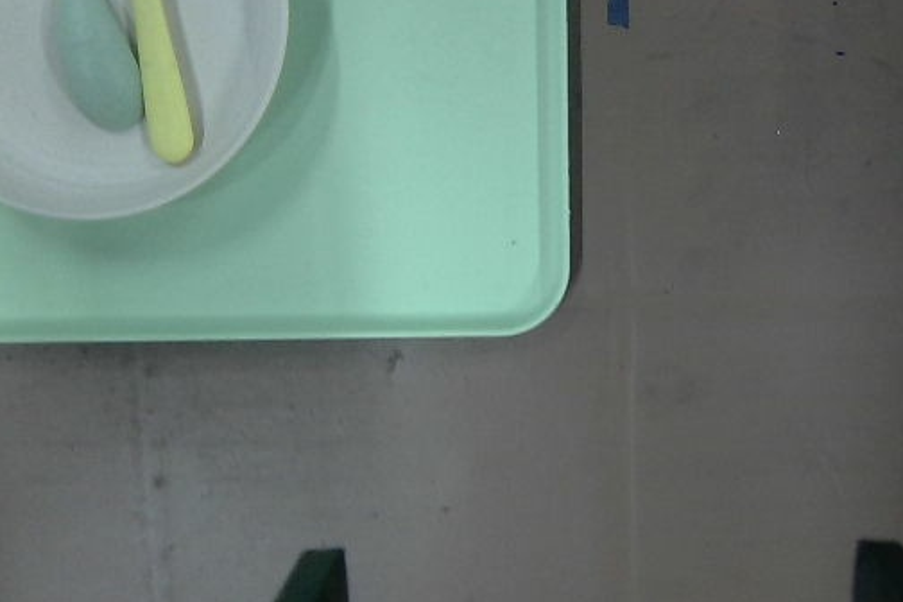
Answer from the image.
Query: How much more must the gripper move forward for its fingers to be level with the grey-green spoon seen at (97,67)?
(A) 0.038 meters (B) 0.136 meters (C) 0.258 meters (D) 0.072 meters
Result: C
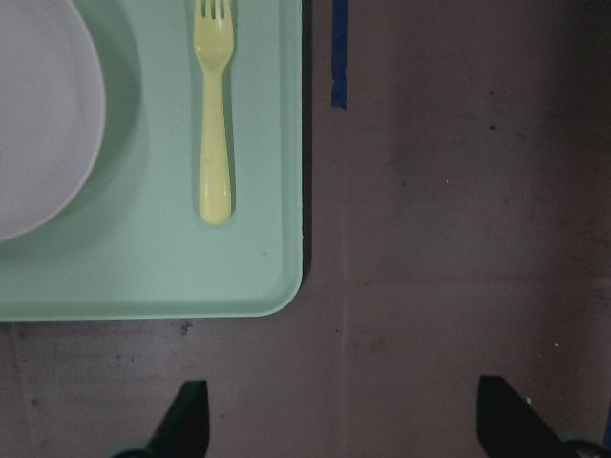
Query: How much more must the gripper move forward for its fingers to be level with the fork seen at (213,29)?
(A) 0.071 meters (B) 0.144 meters
Result: B
